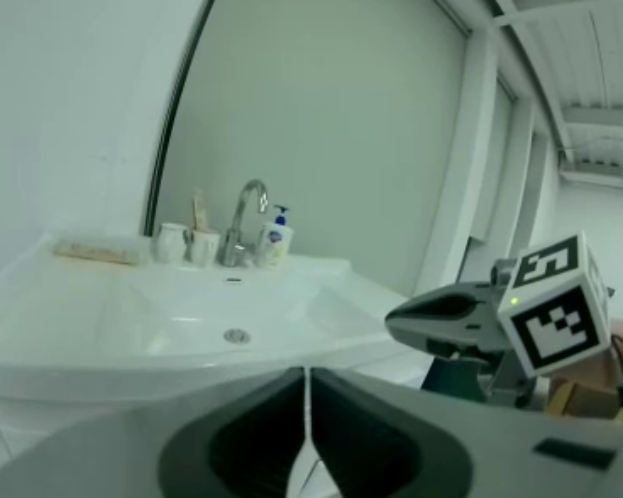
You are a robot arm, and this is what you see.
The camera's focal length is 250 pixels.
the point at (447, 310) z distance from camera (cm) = 24.8
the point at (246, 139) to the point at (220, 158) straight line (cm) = 11.4
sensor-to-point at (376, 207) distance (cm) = 126.5
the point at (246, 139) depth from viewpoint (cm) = 84.9
